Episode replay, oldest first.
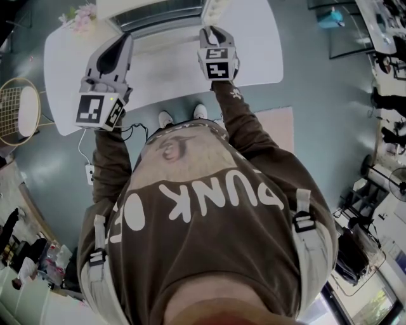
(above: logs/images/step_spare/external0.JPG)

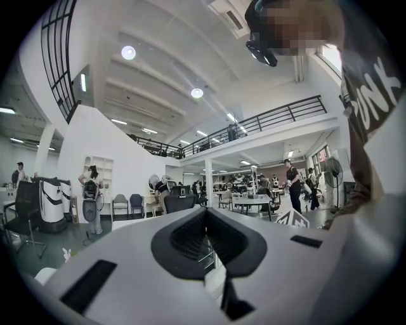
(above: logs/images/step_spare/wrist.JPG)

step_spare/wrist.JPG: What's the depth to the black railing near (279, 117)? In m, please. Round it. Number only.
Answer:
2.8
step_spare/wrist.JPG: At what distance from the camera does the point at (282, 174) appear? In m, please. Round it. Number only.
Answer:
4.8
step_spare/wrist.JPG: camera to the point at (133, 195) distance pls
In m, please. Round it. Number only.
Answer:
2.7
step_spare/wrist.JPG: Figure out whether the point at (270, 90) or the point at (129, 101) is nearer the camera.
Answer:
point at (270, 90)
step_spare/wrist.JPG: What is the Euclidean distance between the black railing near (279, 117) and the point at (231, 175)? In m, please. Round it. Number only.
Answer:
3.0
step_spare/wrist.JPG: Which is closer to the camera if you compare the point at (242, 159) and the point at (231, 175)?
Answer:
point at (231, 175)
